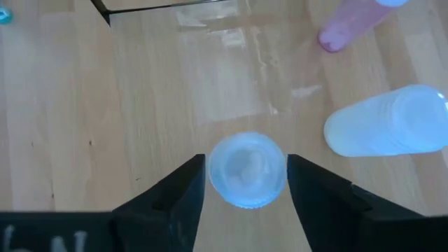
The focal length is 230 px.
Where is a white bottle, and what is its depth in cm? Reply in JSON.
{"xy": [394, 124], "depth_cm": 10.4}
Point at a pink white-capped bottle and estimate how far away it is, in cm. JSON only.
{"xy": [360, 14], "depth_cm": 13.0}
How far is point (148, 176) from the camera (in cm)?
14.8
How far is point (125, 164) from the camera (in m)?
0.287
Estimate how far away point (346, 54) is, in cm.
17.1
